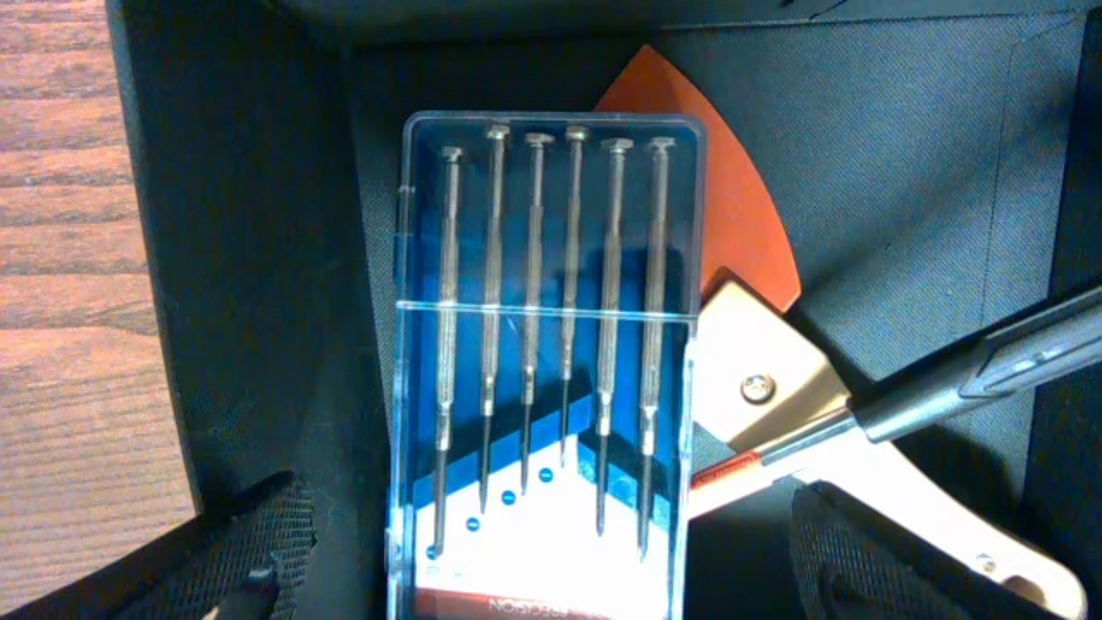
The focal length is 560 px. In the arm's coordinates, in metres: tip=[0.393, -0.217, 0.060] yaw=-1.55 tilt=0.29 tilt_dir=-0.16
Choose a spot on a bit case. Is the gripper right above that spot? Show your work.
Bit case: at (526, 562)
Where the gripper would land: (543, 432)
Gap right in the picture ~ -0.004 m
Gap up in the picture ~ -0.032 m
Picture right, in the arm's axes = (cos(yaw), sin(yaw)) = (cos(-1.55), sin(-1.55)) = (0.021, -1.000)
Picture up, in the arm's axes = (-sin(yaw), cos(yaw)) = (1.000, 0.021)
Move = gap right * picture right + gap up * picture up = -0.004 * (0.021, -1.000) + (-0.032) * (1.000, 0.021) = (-0.032, 0.003) m
Goal = tip + move = (0.393, -0.217) + (-0.032, 0.003) = (0.361, -0.214) m
Length of the move = sqrt((-0.032)**2 + 0.003**2) = 0.032 m
Lined up (within 0.02 m)? 0.032 >= 0.02, so no
